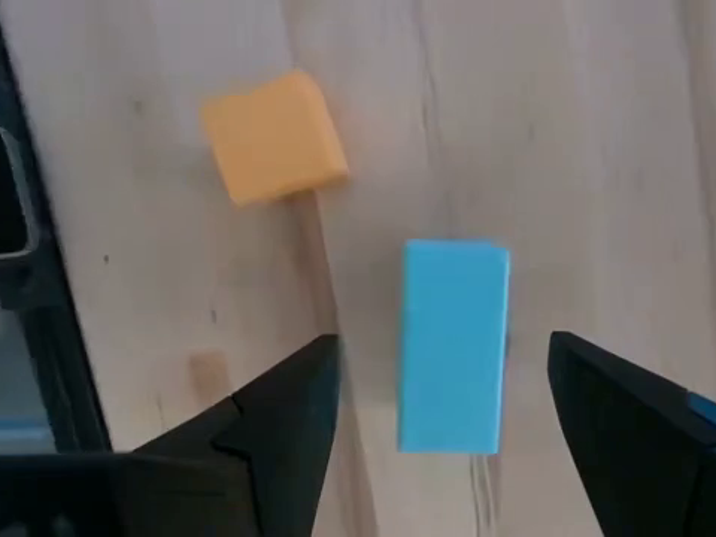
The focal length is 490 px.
**Question:** the depth at the counter @ [634, 178], in cm? Return JSON.
**Answer:** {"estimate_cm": 14.8}

**Question:** At what distance from the camera does the orange cube @ [273, 137] appear, in cm? Return JSON.
**Answer:** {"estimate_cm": 13.4}

**Question:** Is the point at [428, 284] farther from the camera than the point at [139, 230], or is it the other way around? Return JSON.
**Answer:** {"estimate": "point at [139, 230]"}

**Question:** What's nearer the camera in this picture, the teal block @ [451, 346] or the point at [2, 129]? Return JSON.
**Answer:** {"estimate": "teal block @ [451, 346]"}

**Question:** In terms of distance from the camera, does the point at [686, 294] exceed the point at [51, 375]? Return JSON.
**Answer:** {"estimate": false}

**Question:** Depth reading at the point at [601, 63], in cm? Return JSON.
**Answer:** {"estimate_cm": 14.5}

**Question:** Looking at this photo, what's the depth of the point at [654, 175], in cm? Return JSON.
**Answer:** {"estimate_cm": 14.7}

